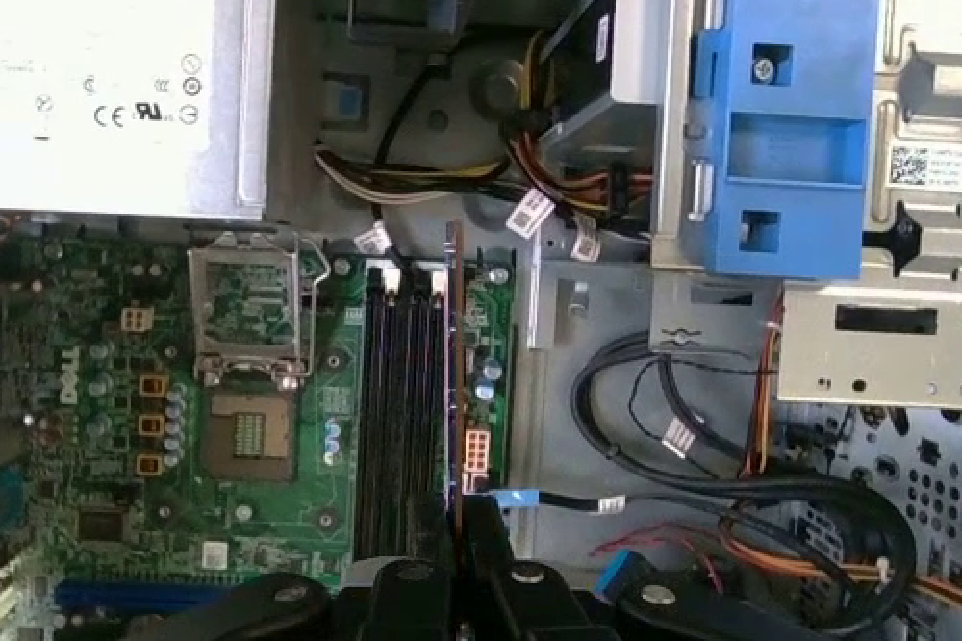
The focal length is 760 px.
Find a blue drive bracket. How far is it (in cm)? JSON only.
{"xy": [782, 93], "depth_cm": 19.5}
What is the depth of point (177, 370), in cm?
34.9
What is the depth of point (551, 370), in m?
0.366
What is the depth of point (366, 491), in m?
0.349
